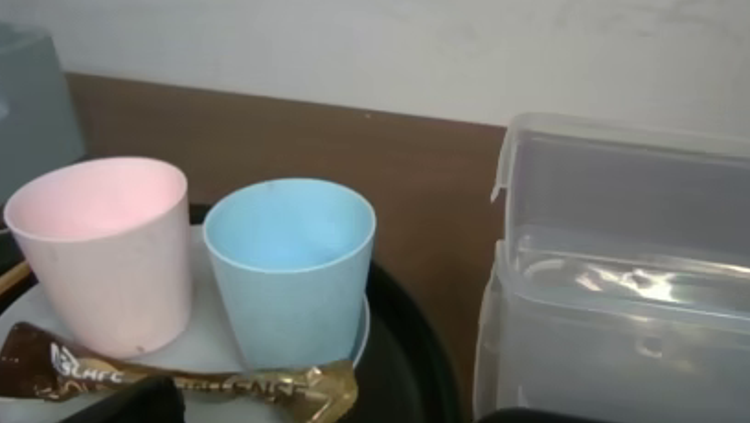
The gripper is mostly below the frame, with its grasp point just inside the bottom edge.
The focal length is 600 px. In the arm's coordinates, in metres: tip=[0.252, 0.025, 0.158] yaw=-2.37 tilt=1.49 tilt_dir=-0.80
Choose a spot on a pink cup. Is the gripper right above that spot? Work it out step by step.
Pink cup: at (100, 245)
Where the gripper would land: below the picture
Offset right in the picture: about -0.152 m
Offset up in the picture: about 0.142 m
Picture right, in the arm's axes = (cos(yaw), sin(yaw)) = (cos(-2.37), sin(-2.37)) = (-0.717, -0.697)
Picture up, in the arm's axes = (-sin(yaw), cos(yaw)) = (0.697, -0.717)
Move = offset right * picture right + offset up * picture up = -0.152 * (-0.717, -0.697) + 0.142 * (0.697, -0.717) = (0.208, 0.004) m
Goal = tip + move = (0.252, 0.025) + (0.208, 0.004) = (0.460, 0.029) m
Length of the move = sqrt(0.208^2 + 0.004^2) = 0.208 m
Lined up (within 0.02 m)? 0.208 >= 0.02, so no
